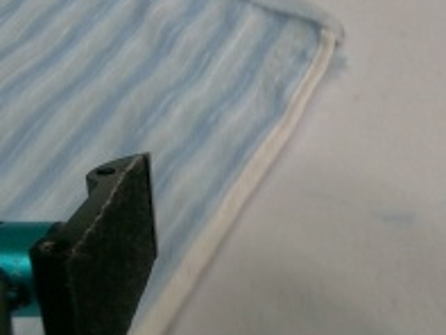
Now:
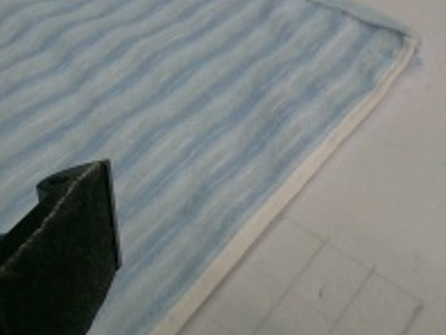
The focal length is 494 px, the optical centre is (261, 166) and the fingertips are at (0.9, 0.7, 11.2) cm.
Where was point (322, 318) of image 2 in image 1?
out of view
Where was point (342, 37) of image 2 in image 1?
[242, 37]
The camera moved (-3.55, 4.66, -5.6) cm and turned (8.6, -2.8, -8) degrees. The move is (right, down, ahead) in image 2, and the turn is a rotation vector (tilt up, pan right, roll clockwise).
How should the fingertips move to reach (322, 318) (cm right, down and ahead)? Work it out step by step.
In image 1: out of view, so can't triangulate
Depth by eye ≈ 16.3 cm
Right of the camera = (x - centre x) * depth / focal length = (322 - 261) * 16.3 / 494 = 2.0 cm
Down from the camera = (y - centre y) * depth / focal length = (318 - 166) * 16.3 / 494 = 5.0 cm
From the fingertips = (right, down, depth) - fingertips = (2.0, 5.0, 16.3) - (0.9, 0.7, 11.2) = (1.1, 4.3, 5.1) cm
Between the fingers? no
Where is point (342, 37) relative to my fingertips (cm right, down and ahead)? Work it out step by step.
In image 1: (242, 37)
Lens distortion: small
Without the rotation = (242, 37) rotated by (-8.6, 2.8, 8) degrees = (279, 114)
Parallax in y = 114 - 37 = 77 px
Pixels from centre = 114 - 166 = -52 px
Depth = (focal length * move down - pixels from centre * move ahead) / parallax = (494 * 4.66 - (-52) * (-5.6)) / 77 = (2302.04 - 291.2) / 77 = 2010.84 / 77 = 26.1 cm
Right of the camera = (x - centre x) * depth / focal length = (342 - 261) * 26.1 / 494 = 4.3 cm
Down from the camera = (y - centre y) * depth / focal length = (37 - 166) * 26.1 / 494 = -6.8 cm
From the fingertips = (right, down, depth) - fingertips = (4.3, -6.8, 26.1) - (0.9, 0.7, 11.2) = (3.4, -7.5, 14.9) cm
Between the fingers? no
